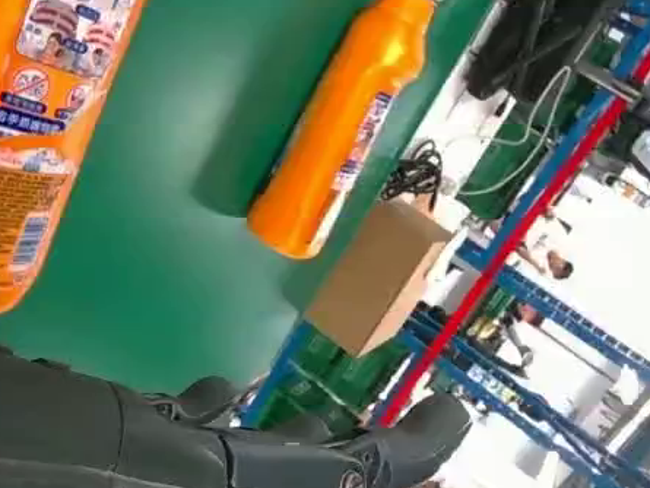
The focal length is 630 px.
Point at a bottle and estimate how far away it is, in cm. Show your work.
Position in the image: (379, 60)
Edge pixels: (318, 85), (383, 121)
Size in the image = sqrt((383 - 318)^2 + (121 - 85)^2) = 74 px
Real size: about 6.9 cm
Depth = focal length * real size / size in the image = 630 * 6.9 / 74 = 58.7 cm
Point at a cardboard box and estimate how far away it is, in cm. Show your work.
Position in the image: (370, 292)
Edge pixels: (337, 343), (423, 211)
Size in the image = sqrt((423 - 337)^2 + (343 - 211)^2) = 158 px
Real size: about 25.0 cm
Depth = focal length * real size / size in the image = 630 * 25.0 / 158 = 99.7 cm
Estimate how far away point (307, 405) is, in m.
3.023
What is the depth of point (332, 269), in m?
1.014
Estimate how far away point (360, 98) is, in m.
0.565
